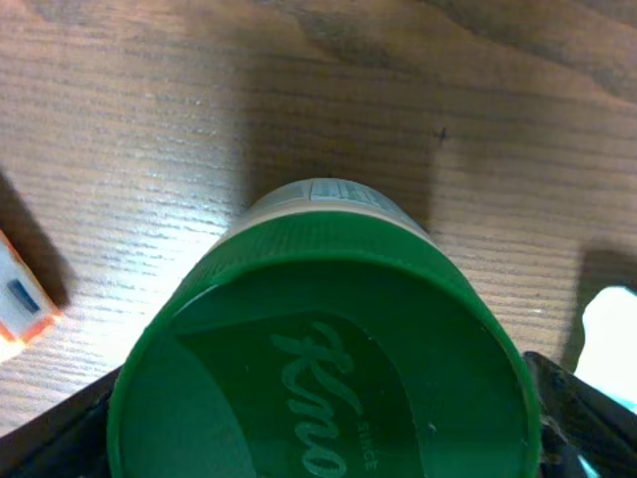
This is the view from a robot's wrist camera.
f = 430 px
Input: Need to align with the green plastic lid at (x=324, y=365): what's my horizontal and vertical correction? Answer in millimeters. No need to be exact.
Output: Left by 1 mm / up by 28 mm.
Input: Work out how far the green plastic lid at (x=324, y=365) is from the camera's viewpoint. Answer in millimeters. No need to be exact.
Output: Around 63 mm.
